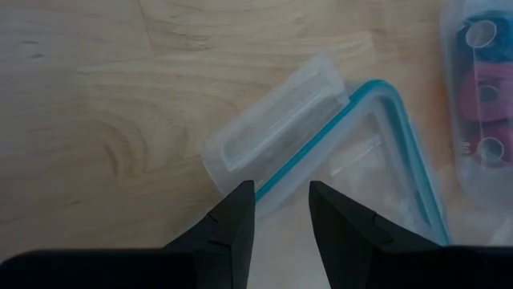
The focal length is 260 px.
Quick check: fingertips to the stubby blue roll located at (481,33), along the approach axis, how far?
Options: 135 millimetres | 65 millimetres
135 millimetres
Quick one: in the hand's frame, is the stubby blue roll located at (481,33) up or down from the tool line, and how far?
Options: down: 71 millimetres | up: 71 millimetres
up: 71 millimetres
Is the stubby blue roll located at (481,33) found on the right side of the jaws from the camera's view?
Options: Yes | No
Yes
